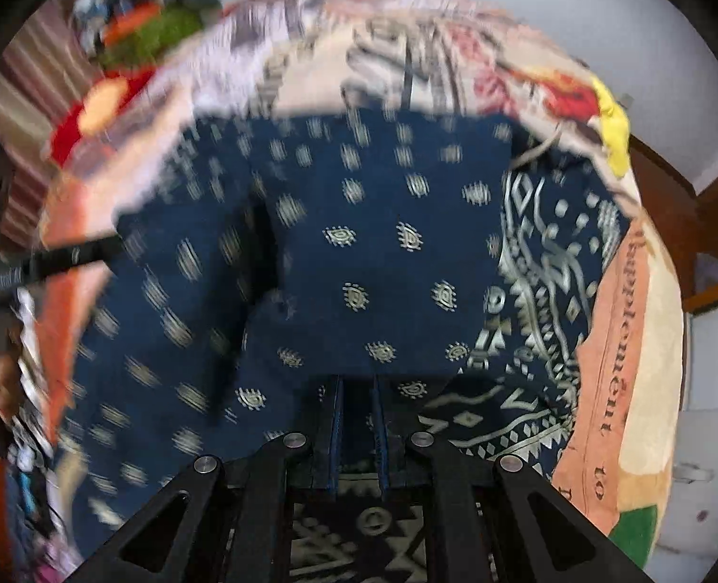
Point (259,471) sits 6 cm from the camera.
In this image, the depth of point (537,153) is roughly 16 cm.
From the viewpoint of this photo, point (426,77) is 21 cm away.
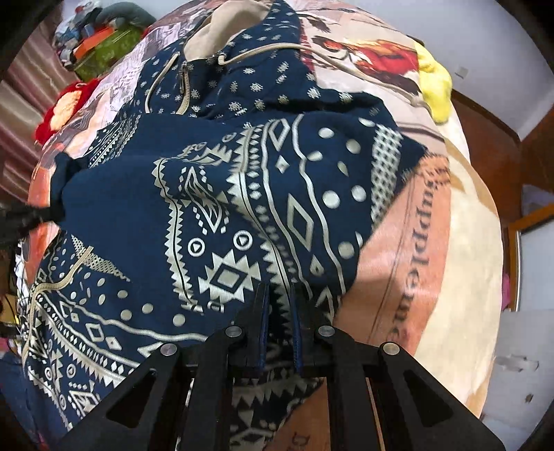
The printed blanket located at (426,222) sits 11 cm from the camera.
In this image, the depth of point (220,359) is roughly 6 cm.
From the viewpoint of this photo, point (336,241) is 11 cm away.
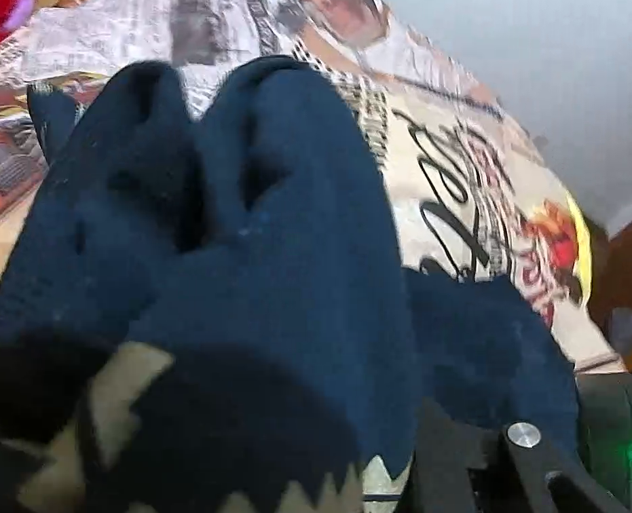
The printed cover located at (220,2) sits 45 cm from the camera.
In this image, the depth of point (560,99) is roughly 137 cm.
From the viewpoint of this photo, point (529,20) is 114 cm away.
